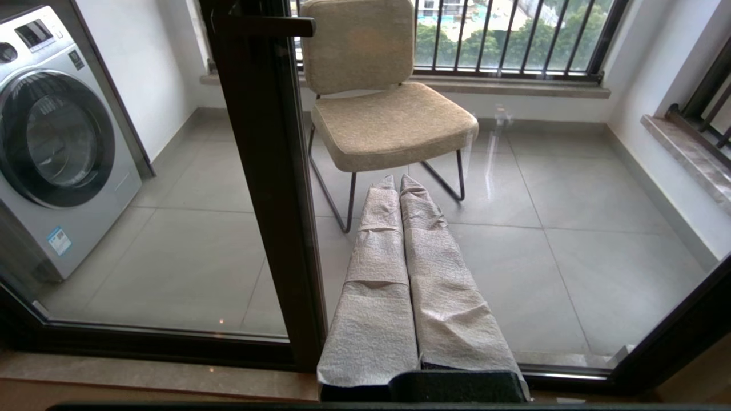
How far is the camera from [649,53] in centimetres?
176.6

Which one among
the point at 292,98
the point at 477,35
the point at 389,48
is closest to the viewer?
the point at 292,98

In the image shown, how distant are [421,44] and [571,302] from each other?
1556mm

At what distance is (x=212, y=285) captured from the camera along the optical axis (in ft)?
4.44

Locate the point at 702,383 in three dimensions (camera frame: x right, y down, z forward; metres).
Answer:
(0.742, 0.364, 0.841)

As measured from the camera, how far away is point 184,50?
1886 mm

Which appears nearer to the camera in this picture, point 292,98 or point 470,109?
point 292,98

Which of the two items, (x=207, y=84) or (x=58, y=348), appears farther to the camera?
(x=207, y=84)

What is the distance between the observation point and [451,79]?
2023 mm

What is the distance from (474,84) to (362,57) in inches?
29.06

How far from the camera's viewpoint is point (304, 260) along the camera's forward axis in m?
0.72

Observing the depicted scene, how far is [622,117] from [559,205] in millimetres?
753

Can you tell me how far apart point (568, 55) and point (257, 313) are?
202.7 cm

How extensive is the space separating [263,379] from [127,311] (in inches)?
22.75

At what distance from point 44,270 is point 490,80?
210.8 centimetres

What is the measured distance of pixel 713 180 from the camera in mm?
1374

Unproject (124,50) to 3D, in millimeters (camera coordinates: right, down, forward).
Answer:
(-1011, -696, 1525)

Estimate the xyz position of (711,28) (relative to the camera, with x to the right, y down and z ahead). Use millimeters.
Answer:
(1321, -742, 1446)

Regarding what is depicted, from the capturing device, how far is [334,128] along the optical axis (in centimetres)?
138.3

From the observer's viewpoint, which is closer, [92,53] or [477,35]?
[92,53]

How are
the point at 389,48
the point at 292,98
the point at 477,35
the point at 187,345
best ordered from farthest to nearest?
1. the point at 477,35
2. the point at 389,48
3. the point at 187,345
4. the point at 292,98

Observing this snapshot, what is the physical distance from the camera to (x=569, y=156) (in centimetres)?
189.0

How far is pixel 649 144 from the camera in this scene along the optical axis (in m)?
1.74
